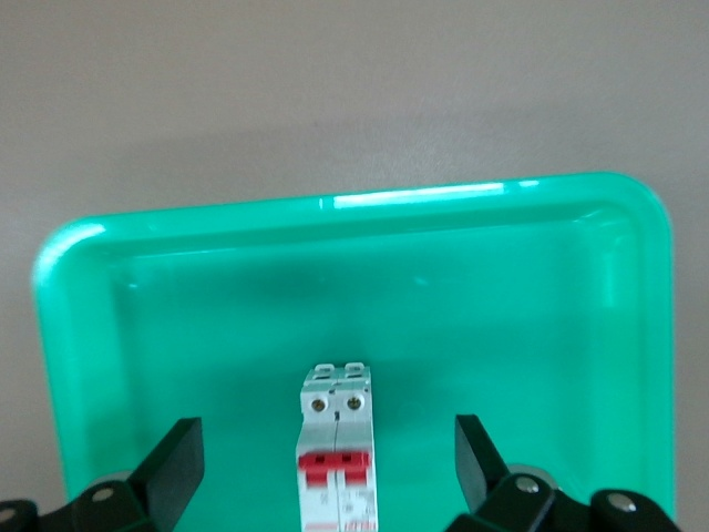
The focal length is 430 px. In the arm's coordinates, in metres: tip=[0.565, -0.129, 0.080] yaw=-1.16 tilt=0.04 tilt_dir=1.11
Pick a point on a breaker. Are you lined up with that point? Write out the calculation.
Breaker: at (336, 442)
Where the gripper would land: (341, 355)
Offset right in the image ≈ 0.000 m
Offset up in the image ≈ -0.024 m
Image right, in the arm's axes = (cos(yaw), sin(yaw)) = (cos(-1.16), sin(-1.16)) = (0.399, -0.917)
Image up, in the arm's axes = (-sin(yaw), cos(yaw)) = (0.917, 0.399)
Move = offset right × image right + offset up × image up = 0.000 × (0.399, -0.917) + (-0.024) × (0.917, 0.399) = (-0.022, -0.010) m
Target = tip + move = (0.565, -0.129) + (-0.022, -0.010) = (0.543, -0.139) m
Length of the move = √((-0.022)² + (-0.010)²) = 0.024 m
Lined up (within 0.02 m)? 0.024 ≥ 0.02, so no
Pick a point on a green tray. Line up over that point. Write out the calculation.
Green tray: at (505, 302)
Where the gripper would land: (341, 355)
Offset right in the image ≈ 0.096 m
Offset up in the image ≈ 0.030 m
Image right, in the arm's axes = (cos(yaw), sin(yaw)) = (cos(-1.16), sin(-1.16)) = (0.399, -0.917)
Image up, in the arm's axes = (-sin(yaw), cos(yaw)) = (0.917, 0.399)
Move = offset right × image right + offset up × image up = 0.096 × (0.399, -0.917) + 0.030 × (0.917, 0.399) = (0.066, -0.076) m
Target = tip + move = (0.565, -0.129) + (0.066, -0.076) = (0.631, -0.205) m
Length of the move = √(0.066² + (-0.076)²) = 0.101 m
Lined up to begin with (within 0.02 m)? 0.101 ≥ 0.02, so no
